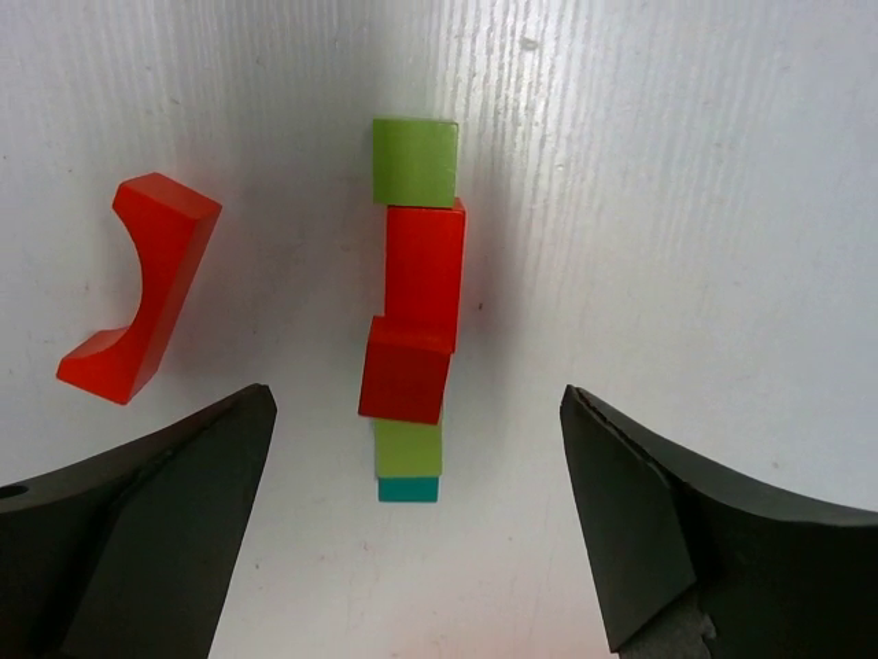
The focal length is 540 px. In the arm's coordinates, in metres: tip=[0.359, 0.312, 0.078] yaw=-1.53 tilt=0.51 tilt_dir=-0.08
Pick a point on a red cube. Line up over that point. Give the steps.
Red cube: pixel (406, 368)
Spot straight below the gripper: (415, 379)
Offset right in the image: about -0.002 m
Offset up in the image: about 0.003 m
Image right, in the arm's axes = (cos(yaw), sin(yaw)) = (cos(-1.53), sin(-1.53)) = (0.041, -0.999)
Image up, in the arm's axes = (-sin(yaw), cos(yaw)) = (0.999, 0.041)
Move = offset right * image right + offset up * image up = -0.002 * (0.041, -0.999) + 0.003 * (0.999, 0.041) = (0.003, 0.002) m
Goal = tip + move = (0.359, 0.312) + (0.003, 0.002) = (0.362, 0.314) m
Length of the move = sqrt(0.003^2 + 0.002^2) = 0.004 m
Already lined up (within 0.02 m)? 0.004 < 0.02, so yes
